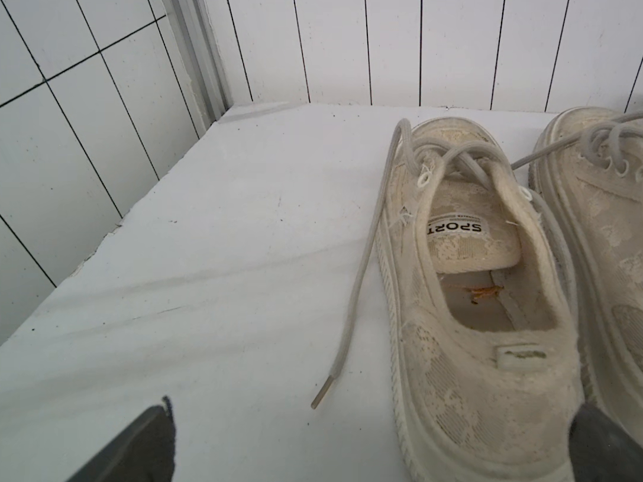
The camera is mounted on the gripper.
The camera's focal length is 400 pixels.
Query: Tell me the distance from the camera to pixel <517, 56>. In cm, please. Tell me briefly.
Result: Around 37.9 centimetres.
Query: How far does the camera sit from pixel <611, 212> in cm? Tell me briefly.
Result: 18.5 centimetres, roughly.
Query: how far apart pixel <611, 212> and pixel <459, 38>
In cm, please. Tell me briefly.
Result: Close to 27.4 centimetres.
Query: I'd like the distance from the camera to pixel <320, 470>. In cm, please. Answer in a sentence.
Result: It's about 18.7 centimetres away.
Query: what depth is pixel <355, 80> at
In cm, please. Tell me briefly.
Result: 44.5 centimetres.
